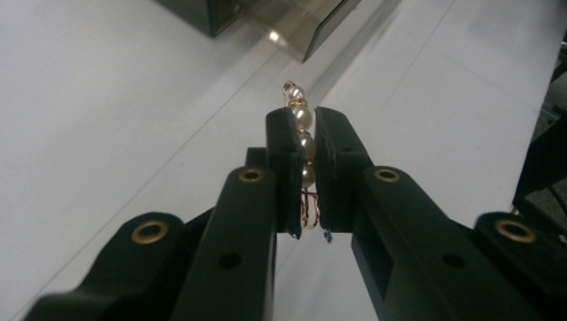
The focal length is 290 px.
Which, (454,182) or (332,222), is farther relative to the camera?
(454,182)

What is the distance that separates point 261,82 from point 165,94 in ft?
0.220

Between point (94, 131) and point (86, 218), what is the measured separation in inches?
2.16

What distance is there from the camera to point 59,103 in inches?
7.25

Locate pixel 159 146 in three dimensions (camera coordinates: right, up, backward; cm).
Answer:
(-7.8, 0.9, -18.2)

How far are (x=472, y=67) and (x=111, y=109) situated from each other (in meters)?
0.285

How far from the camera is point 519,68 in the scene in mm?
255

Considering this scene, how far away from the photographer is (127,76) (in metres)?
0.198

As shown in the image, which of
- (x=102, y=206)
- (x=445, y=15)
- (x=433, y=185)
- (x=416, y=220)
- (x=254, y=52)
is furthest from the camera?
(x=445, y=15)

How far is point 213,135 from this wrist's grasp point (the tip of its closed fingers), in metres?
0.096

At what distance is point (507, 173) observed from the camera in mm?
210

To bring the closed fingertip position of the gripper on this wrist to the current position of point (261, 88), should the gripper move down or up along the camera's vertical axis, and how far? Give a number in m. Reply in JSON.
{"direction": "up", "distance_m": 0.047}

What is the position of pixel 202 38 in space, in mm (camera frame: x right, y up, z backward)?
(-62, 94, -221)

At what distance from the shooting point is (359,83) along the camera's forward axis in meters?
0.223

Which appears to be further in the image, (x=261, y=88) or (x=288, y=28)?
(x=261, y=88)

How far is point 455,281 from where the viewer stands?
0.160 ft

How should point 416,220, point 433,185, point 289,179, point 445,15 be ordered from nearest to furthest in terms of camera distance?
point 416,220
point 289,179
point 433,185
point 445,15

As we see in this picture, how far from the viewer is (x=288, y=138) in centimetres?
9.5

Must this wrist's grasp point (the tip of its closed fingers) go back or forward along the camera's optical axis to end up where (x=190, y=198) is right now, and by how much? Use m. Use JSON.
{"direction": "forward", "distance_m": 0.064}

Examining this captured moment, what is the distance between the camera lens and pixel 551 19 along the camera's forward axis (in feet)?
0.949

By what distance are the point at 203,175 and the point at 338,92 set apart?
0.377ft

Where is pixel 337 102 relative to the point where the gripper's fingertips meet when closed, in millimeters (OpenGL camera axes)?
(35, 38, -106)

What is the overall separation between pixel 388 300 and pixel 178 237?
50 millimetres

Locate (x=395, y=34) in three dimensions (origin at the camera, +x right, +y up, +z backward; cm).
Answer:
(9.7, 11.0, -25.1)

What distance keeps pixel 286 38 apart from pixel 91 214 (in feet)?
0.502

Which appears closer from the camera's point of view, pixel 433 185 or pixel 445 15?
pixel 433 185

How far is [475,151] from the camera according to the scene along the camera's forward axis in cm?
21.3
